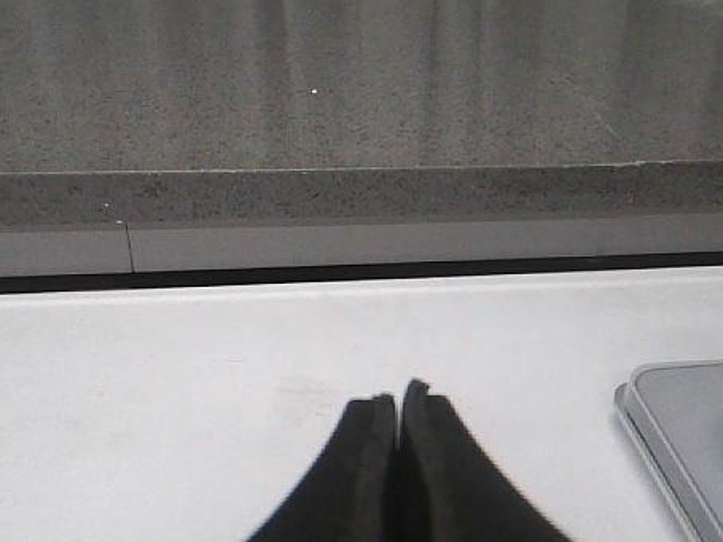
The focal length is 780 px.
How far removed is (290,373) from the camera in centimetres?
50.8

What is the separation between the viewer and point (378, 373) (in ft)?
1.67

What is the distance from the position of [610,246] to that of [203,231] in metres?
0.32

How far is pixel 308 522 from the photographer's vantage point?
0.272ft

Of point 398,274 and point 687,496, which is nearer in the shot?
point 687,496

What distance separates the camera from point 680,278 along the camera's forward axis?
0.61 meters

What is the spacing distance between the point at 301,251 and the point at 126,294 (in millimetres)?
131

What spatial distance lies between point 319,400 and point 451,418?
0.38 m

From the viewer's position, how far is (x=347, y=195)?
55.5cm

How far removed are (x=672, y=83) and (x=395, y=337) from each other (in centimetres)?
38.4

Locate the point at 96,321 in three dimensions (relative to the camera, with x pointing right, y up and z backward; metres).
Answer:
(-0.184, -0.035, -0.554)

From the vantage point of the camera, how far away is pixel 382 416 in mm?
116

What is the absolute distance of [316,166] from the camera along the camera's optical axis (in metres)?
0.55

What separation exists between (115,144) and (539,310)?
330 mm

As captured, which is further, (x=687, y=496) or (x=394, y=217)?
(x=394, y=217)

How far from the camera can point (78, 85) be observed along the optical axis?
0.67 meters

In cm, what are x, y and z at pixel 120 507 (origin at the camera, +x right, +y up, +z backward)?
(-12.5, -12.3, -41.7)

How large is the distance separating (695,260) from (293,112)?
0.35 meters

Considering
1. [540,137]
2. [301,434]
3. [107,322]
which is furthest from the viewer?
[540,137]

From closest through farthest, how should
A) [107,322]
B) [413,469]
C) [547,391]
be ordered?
1. [413,469]
2. [547,391]
3. [107,322]

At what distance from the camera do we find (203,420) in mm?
471

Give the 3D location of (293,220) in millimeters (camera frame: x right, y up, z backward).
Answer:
(-49, 36, -566)

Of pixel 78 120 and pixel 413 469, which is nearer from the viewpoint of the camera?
pixel 413 469
